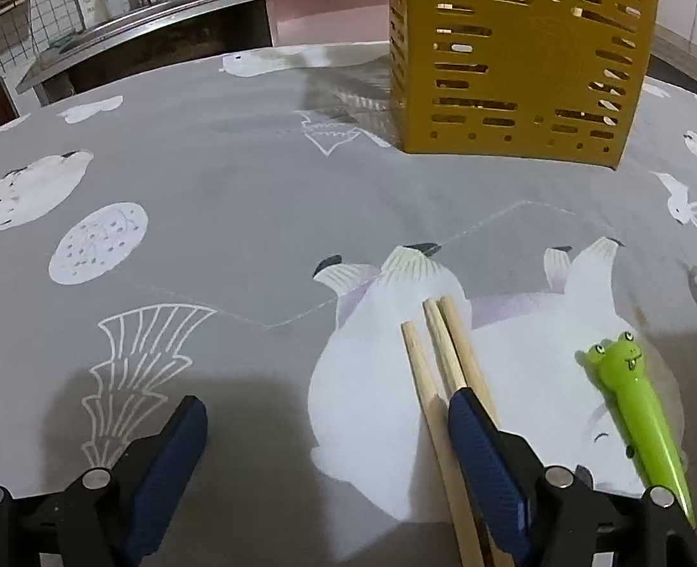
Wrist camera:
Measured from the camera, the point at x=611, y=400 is 116 mm away.
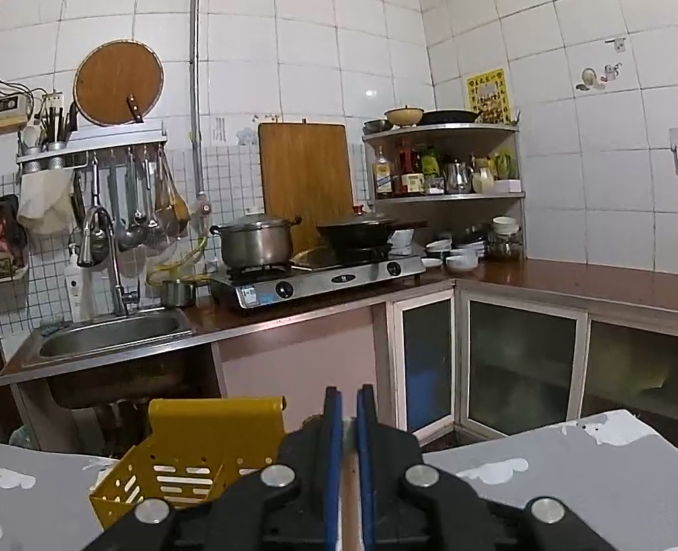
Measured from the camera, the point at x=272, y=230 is 1297 mm away.
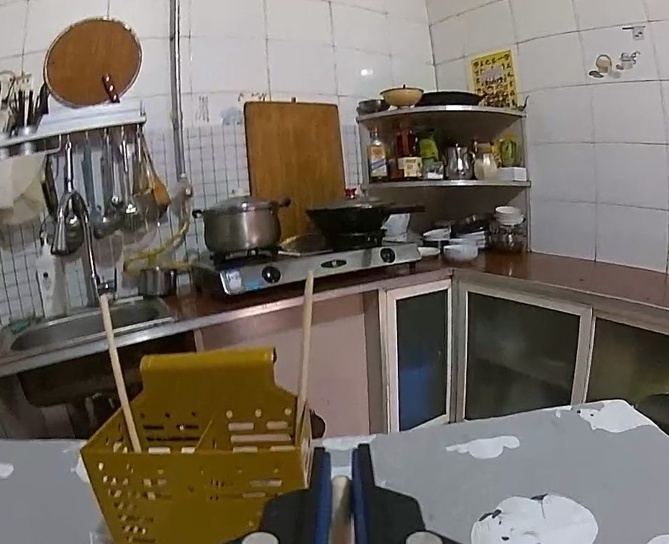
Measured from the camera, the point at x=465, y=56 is 1990 mm away.
